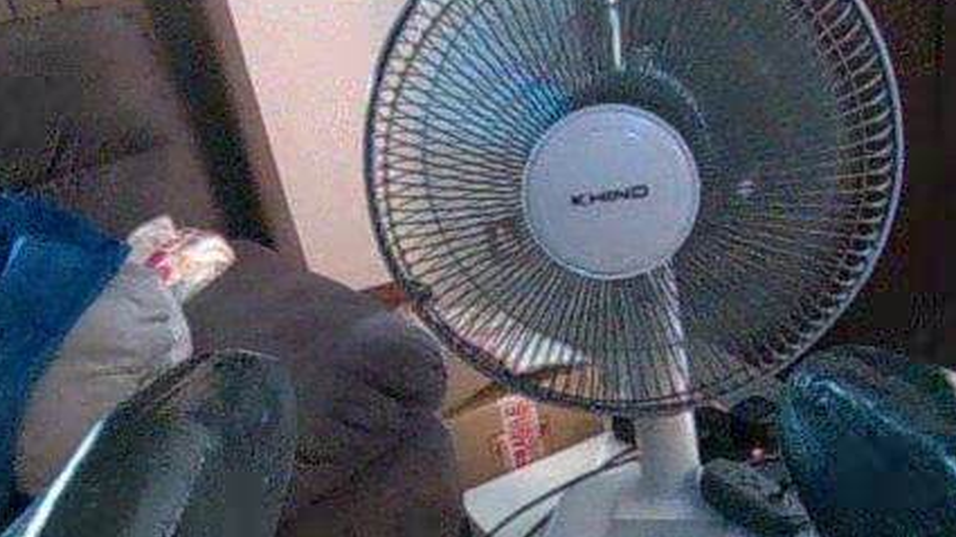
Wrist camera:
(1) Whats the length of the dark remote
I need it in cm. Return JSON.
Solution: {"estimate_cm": 9.2}
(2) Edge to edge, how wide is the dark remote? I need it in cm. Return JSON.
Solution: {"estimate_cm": 4.8}
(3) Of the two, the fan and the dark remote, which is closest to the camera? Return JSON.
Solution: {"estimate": "fan"}
